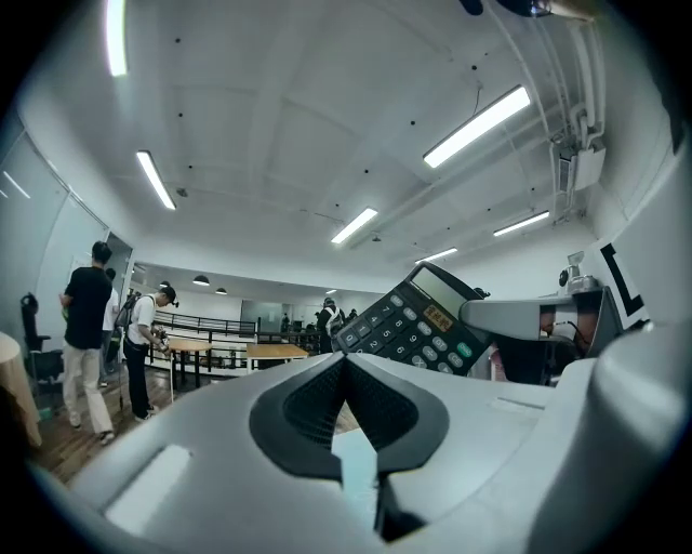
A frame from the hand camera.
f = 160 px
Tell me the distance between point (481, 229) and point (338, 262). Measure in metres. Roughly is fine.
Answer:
3.81 metres
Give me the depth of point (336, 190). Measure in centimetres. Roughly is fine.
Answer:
284 centimetres
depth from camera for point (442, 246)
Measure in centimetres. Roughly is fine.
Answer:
422 centimetres
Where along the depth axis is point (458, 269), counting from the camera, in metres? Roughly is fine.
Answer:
4.41 metres
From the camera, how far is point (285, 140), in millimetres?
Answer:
1841 millimetres
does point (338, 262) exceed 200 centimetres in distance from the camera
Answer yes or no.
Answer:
Yes
